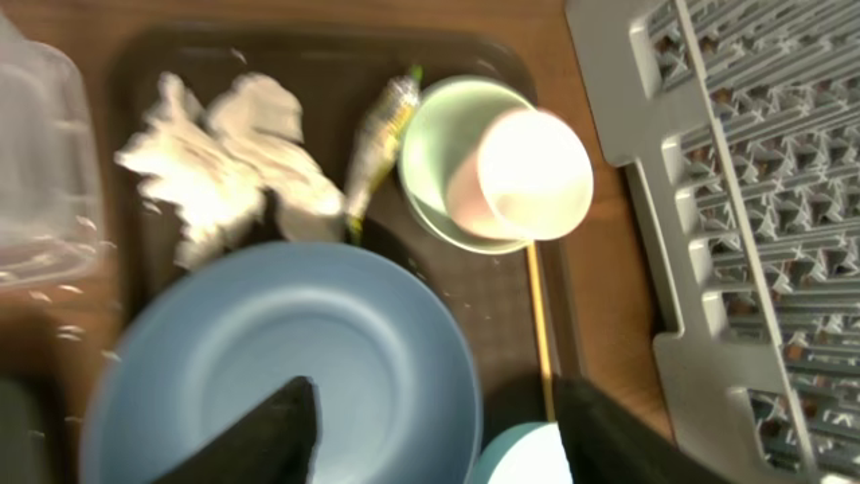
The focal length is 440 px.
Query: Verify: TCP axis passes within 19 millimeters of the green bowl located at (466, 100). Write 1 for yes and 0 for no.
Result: 0
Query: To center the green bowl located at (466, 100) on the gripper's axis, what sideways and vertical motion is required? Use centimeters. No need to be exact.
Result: 2 centimeters to the right, then 3 centimeters up
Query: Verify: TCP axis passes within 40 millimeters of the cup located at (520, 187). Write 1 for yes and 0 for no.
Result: 0
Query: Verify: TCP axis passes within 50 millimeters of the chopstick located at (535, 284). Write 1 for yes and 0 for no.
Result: 0
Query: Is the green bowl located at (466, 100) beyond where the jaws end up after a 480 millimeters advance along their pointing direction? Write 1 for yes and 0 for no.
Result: 0
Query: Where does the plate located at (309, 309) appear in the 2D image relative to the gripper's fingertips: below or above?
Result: above
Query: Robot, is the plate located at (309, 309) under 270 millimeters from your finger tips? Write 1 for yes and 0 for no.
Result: 1
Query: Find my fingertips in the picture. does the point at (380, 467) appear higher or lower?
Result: lower
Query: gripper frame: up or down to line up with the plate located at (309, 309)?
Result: down
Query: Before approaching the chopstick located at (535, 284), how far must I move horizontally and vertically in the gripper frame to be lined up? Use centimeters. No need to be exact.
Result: 8 centimeters to the right, then 10 centimeters down
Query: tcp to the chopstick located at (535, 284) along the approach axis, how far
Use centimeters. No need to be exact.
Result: 22 centimeters
